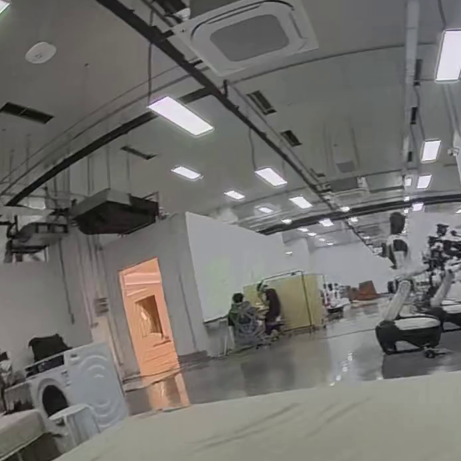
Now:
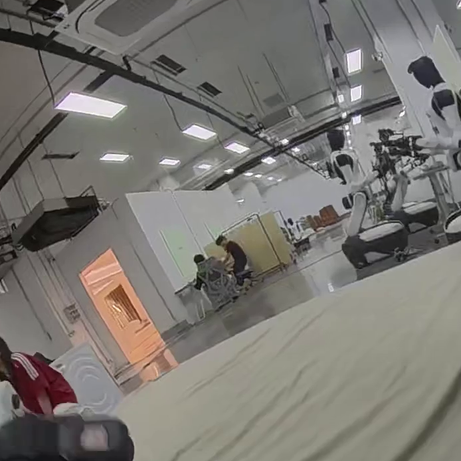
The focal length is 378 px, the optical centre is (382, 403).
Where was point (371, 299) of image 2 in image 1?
[411, 406]
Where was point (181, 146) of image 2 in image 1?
[249, 183]
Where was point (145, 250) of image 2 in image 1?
[188, 271]
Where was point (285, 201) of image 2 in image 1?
[330, 266]
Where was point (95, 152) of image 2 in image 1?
[170, 161]
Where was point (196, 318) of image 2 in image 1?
[217, 353]
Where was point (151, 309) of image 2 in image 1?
[176, 328]
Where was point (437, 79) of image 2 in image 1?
out of view
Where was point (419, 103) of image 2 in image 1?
out of view
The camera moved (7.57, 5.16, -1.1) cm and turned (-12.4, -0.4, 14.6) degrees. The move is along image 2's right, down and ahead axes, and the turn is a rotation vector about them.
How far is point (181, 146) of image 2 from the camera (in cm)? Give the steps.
Same point in image 1: (249, 183)
Lens distortion: too large to triangulate
Depth by eye ≈ 634.2 cm
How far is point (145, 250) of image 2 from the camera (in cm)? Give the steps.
Same point in image 1: (188, 271)
Lens distortion: too large to triangulate
Depth by eye ≈ 605.5 cm
